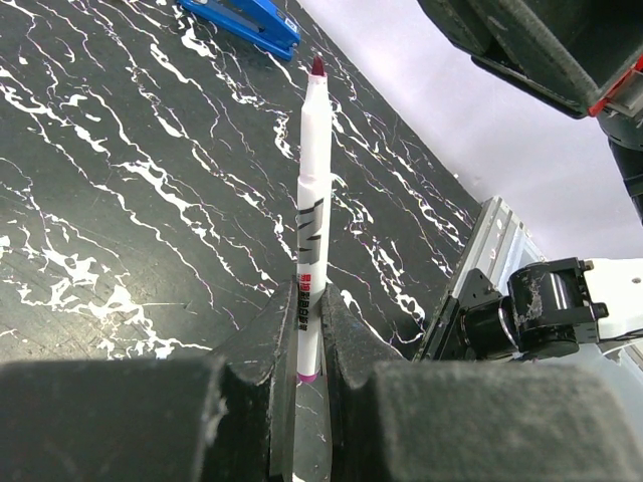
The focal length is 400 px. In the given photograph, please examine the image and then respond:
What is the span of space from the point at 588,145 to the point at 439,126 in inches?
8.32

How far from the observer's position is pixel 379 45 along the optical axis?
0.61 metres

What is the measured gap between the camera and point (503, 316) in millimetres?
425

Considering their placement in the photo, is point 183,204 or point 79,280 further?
point 183,204

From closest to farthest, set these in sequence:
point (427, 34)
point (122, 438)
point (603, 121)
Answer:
point (122, 438)
point (603, 121)
point (427, 34)

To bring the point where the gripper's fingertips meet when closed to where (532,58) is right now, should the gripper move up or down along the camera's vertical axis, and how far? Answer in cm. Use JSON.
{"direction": "up", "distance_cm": 6.6}

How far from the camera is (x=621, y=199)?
577 millimetres

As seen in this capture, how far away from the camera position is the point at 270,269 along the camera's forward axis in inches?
14.44

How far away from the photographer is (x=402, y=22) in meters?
0.58

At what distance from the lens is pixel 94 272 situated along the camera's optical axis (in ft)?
0.93

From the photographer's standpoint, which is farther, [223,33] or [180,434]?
[223,33]

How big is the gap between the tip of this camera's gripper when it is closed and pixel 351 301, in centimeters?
26.0

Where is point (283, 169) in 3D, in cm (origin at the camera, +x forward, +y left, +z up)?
(43.0, 3.3, 8.1)

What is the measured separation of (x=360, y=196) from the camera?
48.1 centimetres

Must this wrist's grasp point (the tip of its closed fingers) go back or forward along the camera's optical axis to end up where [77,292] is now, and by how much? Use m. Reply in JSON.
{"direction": "forward", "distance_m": 0.123}

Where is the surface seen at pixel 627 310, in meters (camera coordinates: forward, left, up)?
(0.337, -0.271, -0.058)

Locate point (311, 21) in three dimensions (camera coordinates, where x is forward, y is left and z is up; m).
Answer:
(0.589, 0.004, 0.334)

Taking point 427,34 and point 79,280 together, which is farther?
point 427,34

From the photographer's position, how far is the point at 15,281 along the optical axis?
255 mm

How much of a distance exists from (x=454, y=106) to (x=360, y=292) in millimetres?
373

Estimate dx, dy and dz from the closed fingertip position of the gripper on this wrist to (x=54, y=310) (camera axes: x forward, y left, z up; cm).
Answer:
(11.1, 17.1, -2.6)

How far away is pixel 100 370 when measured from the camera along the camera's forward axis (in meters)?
0.03

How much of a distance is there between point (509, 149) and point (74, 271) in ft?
1.98

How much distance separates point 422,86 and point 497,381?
25.95 inches

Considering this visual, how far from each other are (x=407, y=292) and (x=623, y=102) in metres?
0.36

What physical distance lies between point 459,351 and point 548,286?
0.12 m

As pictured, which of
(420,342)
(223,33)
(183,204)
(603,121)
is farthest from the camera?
(223,33)
